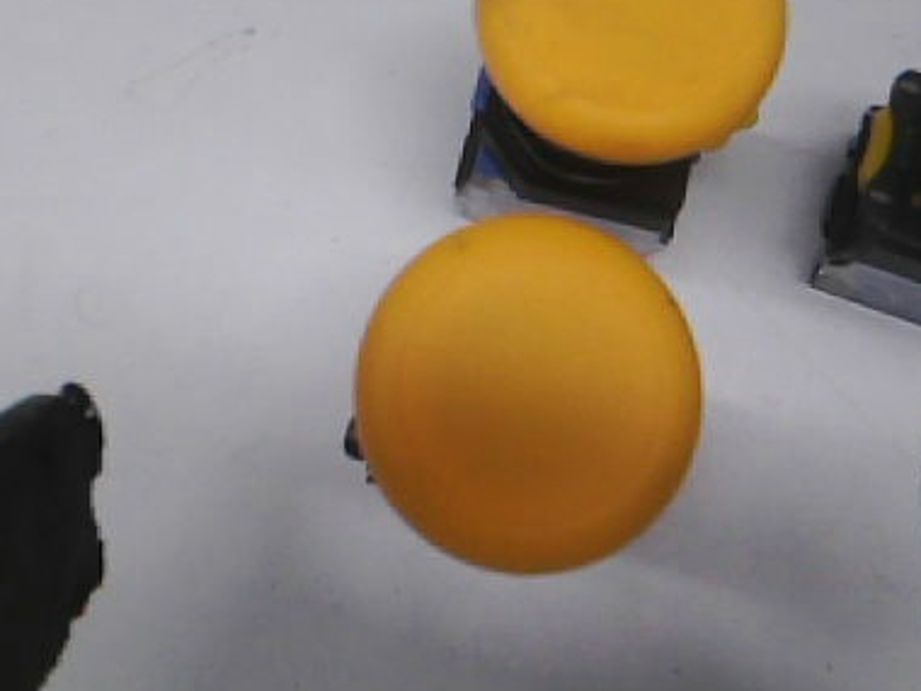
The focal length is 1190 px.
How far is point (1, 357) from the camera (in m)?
0.198
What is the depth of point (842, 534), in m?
0.200
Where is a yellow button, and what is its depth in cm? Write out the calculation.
Pixel: (527, 369)
Edge pixels: (528, 216), (528, 570)
Size in the image = 570 - 216 = 354 px
Real size ≈ 3.8 cm
Depth = focal length × real size / size in the image = 1190 × 3.8 / 354 = 12.8 cm
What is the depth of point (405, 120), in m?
0.213
